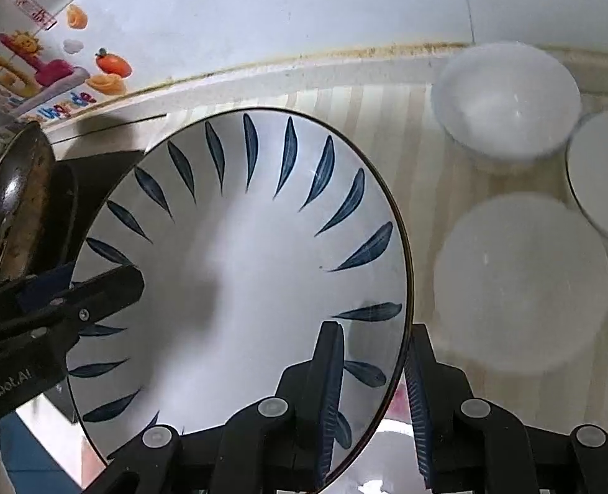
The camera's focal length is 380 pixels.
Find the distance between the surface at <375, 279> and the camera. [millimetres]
~137 millimetres
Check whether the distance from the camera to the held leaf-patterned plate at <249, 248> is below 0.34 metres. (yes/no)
yes
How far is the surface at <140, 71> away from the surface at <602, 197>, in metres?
~0.512 metres
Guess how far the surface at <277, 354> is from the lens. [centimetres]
~15.7 centimetres
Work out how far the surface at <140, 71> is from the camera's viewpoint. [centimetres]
~42.9 centimetres
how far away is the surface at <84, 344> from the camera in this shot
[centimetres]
~17.1 centimetres
